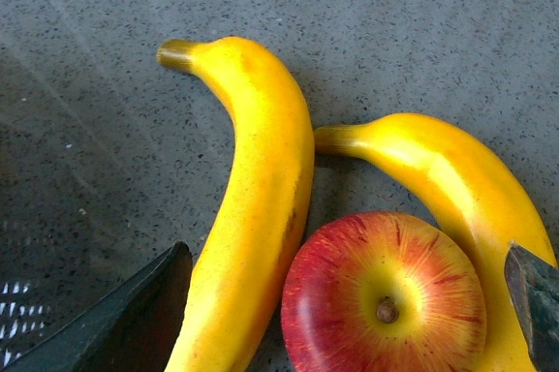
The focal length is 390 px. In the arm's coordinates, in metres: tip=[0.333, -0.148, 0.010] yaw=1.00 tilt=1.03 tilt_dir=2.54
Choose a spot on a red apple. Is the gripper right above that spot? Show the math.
Red apple: pixel (385, 307)
Spot straight below the gripper: (330, 281)
Offset right in the picture ≈ 0.018 m
Offset up in the picture ≈ -0.008 m
Picture right, in the arm's axes = (cos(yaw), sin(yaw)) = (cos(1.00), sin(1.00)) = (0.540, 0.841)
Picture up, in the arm's axes = (-sin(yaw), cos(yaw)) = (-0.841, 0.540)
Move = offset right × picture right + offset up × picture up = 0.018 × (0.540, 0.841) + (-0.008) × (-0.841, 0.540) = (0.016, 0.011) m
New position = tip + move = (0.333, -0.148) + (0.016, 0.011) = (0.349, -0.137) m
Distance to move = √(0.016² + 0.011²) = 0.019 m
Lined up (within 0.02 m)? 0.019 < 0.02, so yes
